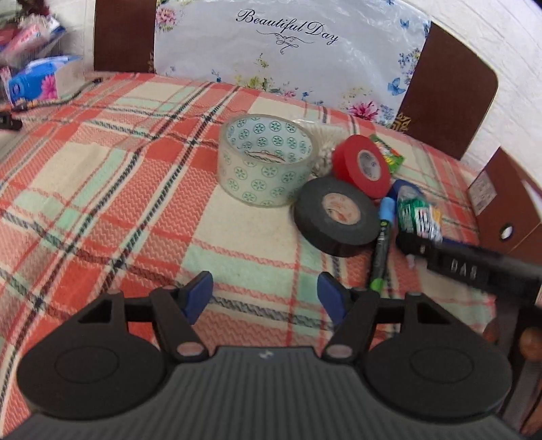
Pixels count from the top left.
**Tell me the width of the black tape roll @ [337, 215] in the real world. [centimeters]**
7.1 centimeters.

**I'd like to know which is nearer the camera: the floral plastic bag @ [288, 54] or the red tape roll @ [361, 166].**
The red tape roll.

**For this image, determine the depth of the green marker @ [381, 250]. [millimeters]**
187 millimeters.

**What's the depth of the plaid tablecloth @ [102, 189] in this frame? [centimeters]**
18.5 centimeters.

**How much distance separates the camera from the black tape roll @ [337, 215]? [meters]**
0.198 meters.

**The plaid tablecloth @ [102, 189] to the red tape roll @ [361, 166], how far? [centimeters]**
24.3 centimeters.

